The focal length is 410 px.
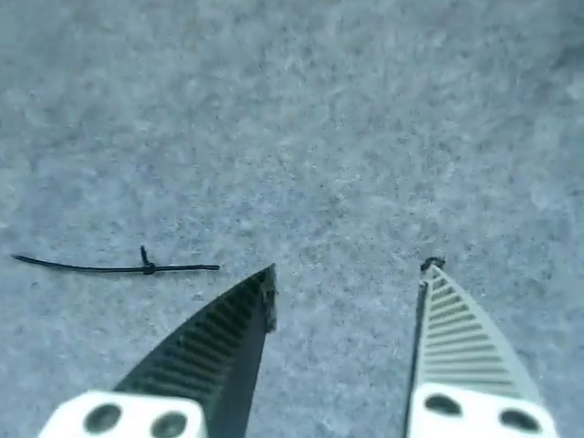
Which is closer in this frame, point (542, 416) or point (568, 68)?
point (542, 416)

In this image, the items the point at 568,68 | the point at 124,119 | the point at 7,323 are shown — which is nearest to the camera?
the point at 568,68

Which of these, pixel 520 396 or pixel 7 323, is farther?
pixel 7 323

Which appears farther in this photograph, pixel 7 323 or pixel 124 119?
pixel 7 323

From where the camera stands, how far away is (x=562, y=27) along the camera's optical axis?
0.505 feet

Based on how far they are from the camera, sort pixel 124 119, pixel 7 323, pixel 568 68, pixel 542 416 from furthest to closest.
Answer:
pixel 7 323, pixel 124 119, pixel 568 68, pixel 542 416

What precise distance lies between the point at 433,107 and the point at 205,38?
0.10 meters

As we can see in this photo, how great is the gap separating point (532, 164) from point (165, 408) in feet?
0.51

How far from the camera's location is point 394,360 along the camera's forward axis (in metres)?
0.18

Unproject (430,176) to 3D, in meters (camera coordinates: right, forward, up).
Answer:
(0.056, 0.168, 0.017)

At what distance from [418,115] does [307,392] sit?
0.13 metres

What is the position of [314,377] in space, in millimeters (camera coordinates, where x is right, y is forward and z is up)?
(10, 186, -71)

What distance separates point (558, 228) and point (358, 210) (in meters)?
0.08

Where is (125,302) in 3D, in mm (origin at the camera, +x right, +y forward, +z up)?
(-81, 200, -40)

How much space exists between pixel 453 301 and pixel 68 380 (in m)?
0.20

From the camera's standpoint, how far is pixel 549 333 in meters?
0.17

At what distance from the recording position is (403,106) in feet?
0.55

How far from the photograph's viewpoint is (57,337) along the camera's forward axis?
0.688ft

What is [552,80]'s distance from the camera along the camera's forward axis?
15.6cm

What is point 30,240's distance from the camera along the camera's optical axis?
0.21 meters

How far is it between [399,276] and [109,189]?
13.8 cm

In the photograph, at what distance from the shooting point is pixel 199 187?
0.19 meters

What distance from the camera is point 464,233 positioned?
168 millimetres
